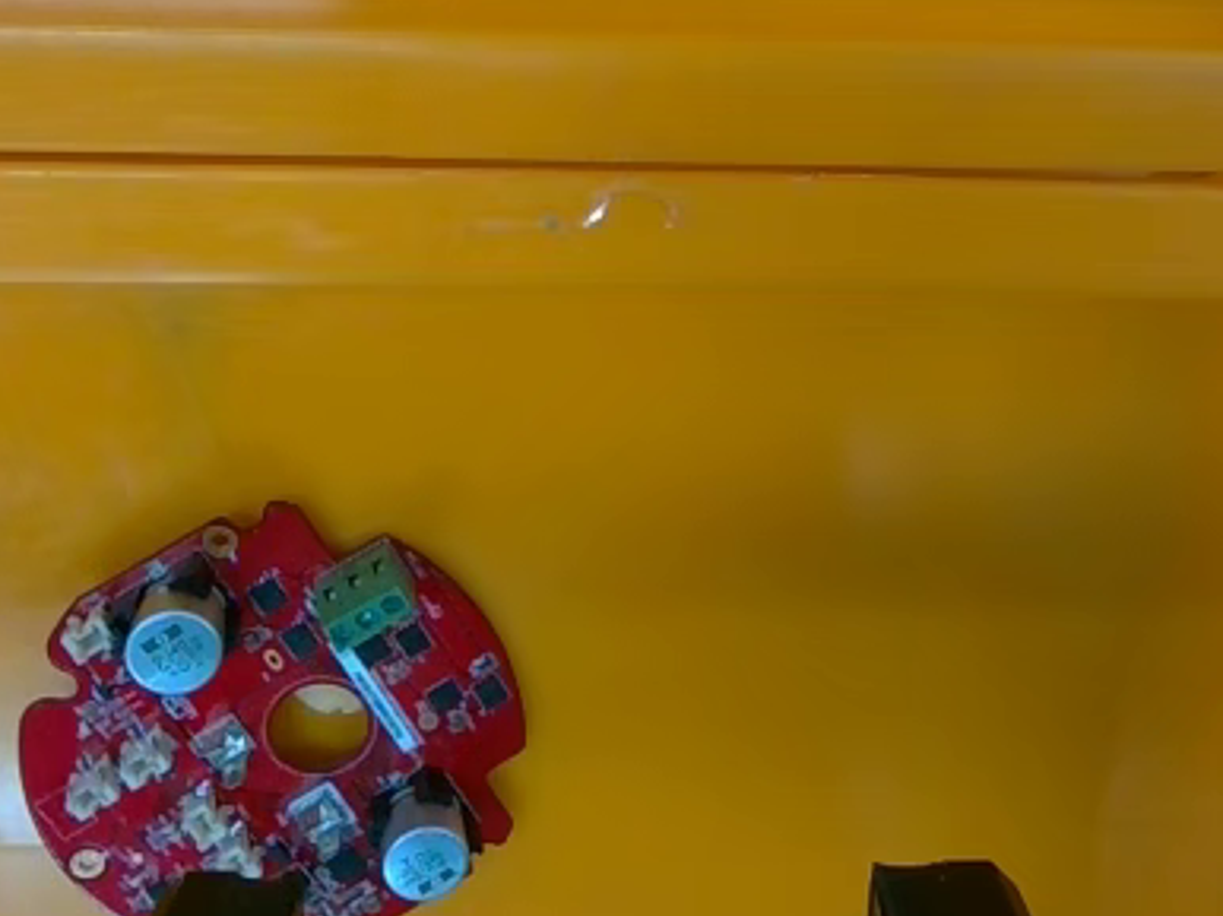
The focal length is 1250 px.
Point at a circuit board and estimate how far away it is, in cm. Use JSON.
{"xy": [248, 793], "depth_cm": 23.5}
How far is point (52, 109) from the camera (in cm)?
14.2
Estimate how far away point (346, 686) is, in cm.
23.4
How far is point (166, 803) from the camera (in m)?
0.231
